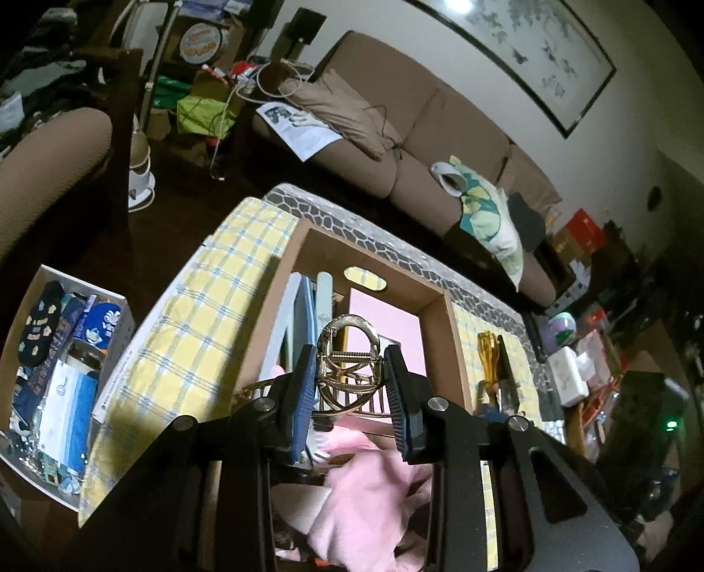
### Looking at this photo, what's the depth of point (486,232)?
Along the camera's viewing axis, point (486,232) is 98.6cm out.

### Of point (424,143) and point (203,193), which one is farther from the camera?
Seen from the camera, of point (203,193) and point (424,143) the further one is point (424,143).

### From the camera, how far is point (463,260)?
The camera's distance to point (463,260) comes out to 113.4cm.

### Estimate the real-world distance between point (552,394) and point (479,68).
Taking depth into account, point (552,394) and point (479,68) are 175.3cm apart.

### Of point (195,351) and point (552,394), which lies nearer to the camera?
In this photo, of point (195,351) and point (552,394), the one closer to the camera is point (195,351).

